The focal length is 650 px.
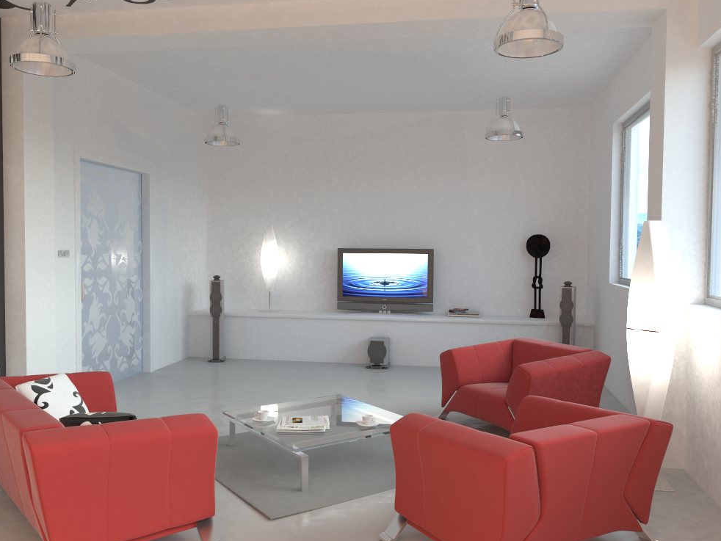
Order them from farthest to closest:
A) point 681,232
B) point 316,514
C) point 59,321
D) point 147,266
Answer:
point 147,266 → point 59,321 → point 681,232 → point 316,514

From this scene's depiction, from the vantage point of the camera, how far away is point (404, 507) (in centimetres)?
350

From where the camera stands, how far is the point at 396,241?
934 centimetres

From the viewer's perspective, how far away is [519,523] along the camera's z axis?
2.90m

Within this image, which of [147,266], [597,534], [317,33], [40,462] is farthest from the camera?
[147,266]

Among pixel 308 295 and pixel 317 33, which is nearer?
pixel 317 33

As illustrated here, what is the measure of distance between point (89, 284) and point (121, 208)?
1074 millimetres

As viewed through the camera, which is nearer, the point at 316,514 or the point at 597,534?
the point at 597,534

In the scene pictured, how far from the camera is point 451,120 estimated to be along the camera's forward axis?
9145mm

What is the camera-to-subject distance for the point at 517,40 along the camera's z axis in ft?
11.5

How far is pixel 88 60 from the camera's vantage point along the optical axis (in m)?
6.78

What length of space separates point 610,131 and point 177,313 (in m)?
5.96

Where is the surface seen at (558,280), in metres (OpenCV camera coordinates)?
(2.72, 0.13, 8.96)

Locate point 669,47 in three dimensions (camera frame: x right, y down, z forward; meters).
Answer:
(2.20, -1.58, 4.63)

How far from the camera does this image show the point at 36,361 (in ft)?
18.8

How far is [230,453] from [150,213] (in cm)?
408

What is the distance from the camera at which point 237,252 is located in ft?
32.0

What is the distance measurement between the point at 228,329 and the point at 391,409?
360 centimetres

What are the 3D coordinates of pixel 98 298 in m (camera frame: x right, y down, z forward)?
(-2.89, 0.31, 7.16)

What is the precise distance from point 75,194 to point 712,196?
5.70 m

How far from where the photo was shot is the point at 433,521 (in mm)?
3276

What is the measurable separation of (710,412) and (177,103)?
24.0 feet

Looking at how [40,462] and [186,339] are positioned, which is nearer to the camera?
[40,462]
